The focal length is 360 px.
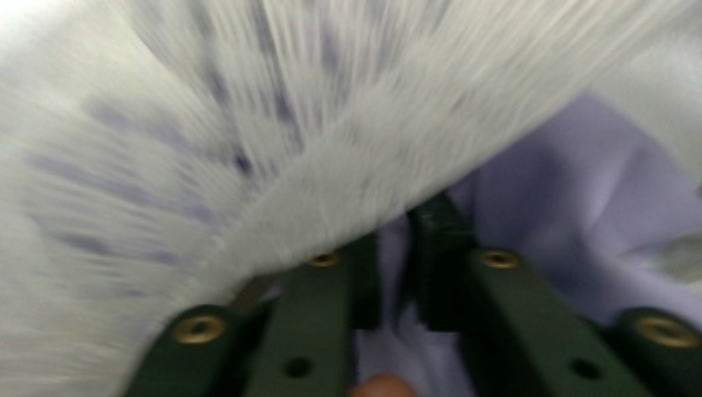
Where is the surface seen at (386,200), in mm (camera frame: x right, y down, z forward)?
(9, 1, 88)

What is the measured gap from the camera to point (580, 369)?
1.87 inches

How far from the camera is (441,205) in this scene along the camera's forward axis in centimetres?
8.6

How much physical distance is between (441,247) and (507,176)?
4.1 centimetres

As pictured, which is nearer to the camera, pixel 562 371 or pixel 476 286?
pixel 562 371

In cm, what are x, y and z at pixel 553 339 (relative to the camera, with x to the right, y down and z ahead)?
(2.9, 2.0, 5.1)

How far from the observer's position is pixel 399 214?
0.089 metres

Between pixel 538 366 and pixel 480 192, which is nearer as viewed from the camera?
pixel 538 366

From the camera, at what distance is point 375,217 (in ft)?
0.289

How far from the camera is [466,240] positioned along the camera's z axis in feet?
0.248

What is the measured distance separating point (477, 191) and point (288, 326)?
7.0cm

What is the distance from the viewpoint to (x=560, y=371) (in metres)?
0.045

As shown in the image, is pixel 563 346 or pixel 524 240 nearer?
pixel 563 346

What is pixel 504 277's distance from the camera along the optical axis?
0.214 ft

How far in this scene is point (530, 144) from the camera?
0.102 metres

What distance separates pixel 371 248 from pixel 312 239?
0.055ft
